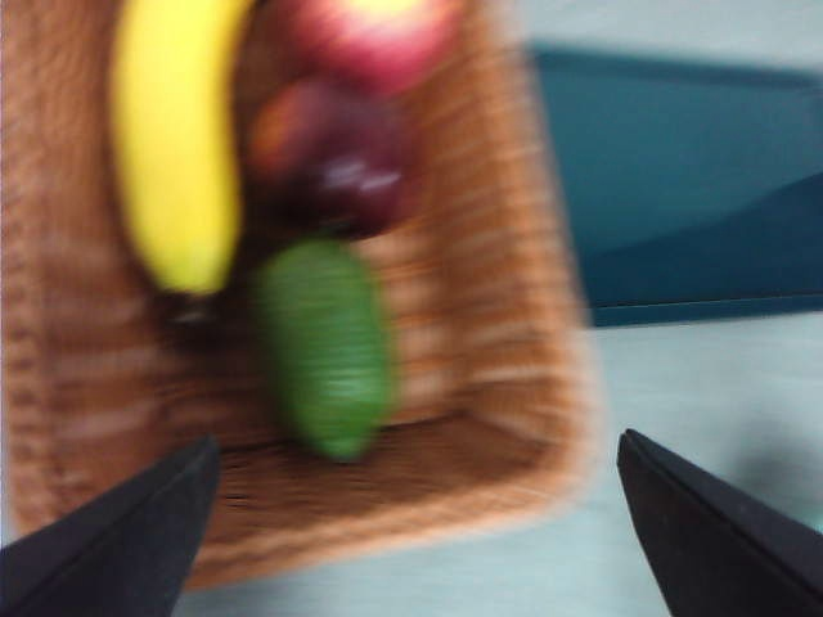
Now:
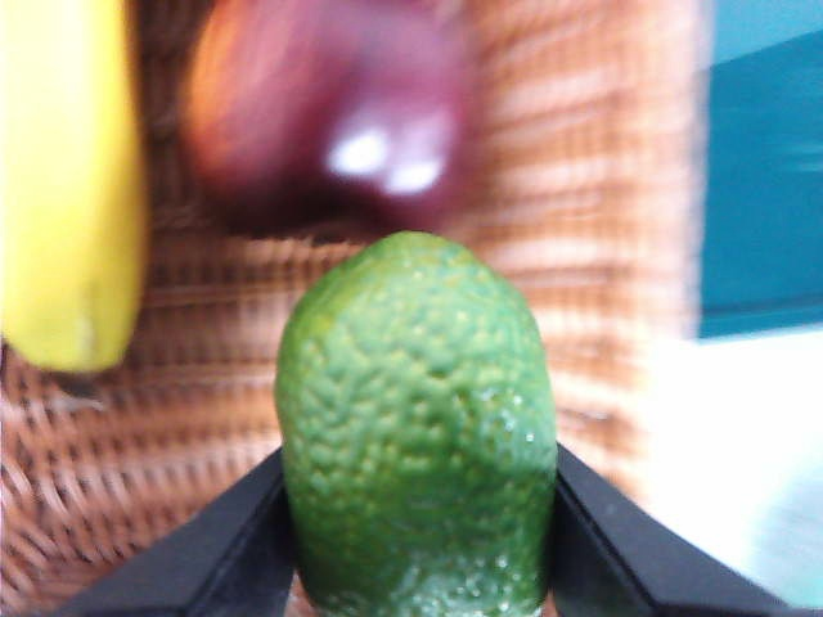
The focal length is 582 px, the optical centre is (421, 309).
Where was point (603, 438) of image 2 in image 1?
[533, 348]
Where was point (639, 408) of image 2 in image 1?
[550, 318]
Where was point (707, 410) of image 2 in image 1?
[643, 385]
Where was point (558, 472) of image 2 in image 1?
on the gripper
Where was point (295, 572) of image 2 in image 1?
on the gripper
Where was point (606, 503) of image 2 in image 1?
on the gripper
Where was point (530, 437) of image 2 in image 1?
moved
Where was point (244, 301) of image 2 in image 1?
hidden
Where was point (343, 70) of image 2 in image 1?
[351, 116]
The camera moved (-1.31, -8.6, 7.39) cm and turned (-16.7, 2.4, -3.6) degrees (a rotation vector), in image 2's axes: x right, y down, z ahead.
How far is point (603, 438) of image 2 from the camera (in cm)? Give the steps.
In image 1: (533, 348)
Lens distortion: small
Corrected for the turn = (533, 348) rotated by (16.7, -2.4, 3.6) degrees = (513, 183)
Parallax in y = 183 − 438 = -255 px
Pixels from centre = 183 − 309 = -126 px
Depth = (focal length × move down − pixels from centre × move ahead) ÷ parallax = (582 × (-8.6) − (-126) × 7.39) ÷ (-255) = (-5005.2 − (-931.14)) ÷ (-255) = -4074.06 ÷ (-255) = 16.0 cm
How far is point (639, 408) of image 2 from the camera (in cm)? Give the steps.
In image 1: (550, 318)
Lens distortion: small
Corrected for the turn = (550, 318) rotated by (16.7, -2.4, 3.6) degrees = (533, 153)
Parallax in y = 153 − 408 = -255 px
Pixels from centre = 153 − 309 = -156 px
Depth = (focal length × move down − pixels from centre × move ahead) ÷ parallax = (582 × (-8.6) − (-156) × 7.39) ÷ (-255) = (-5005.2 − (-1152.84)) ÷ (-255) = -3852.36 ÷ (-255) = 15.1 cm
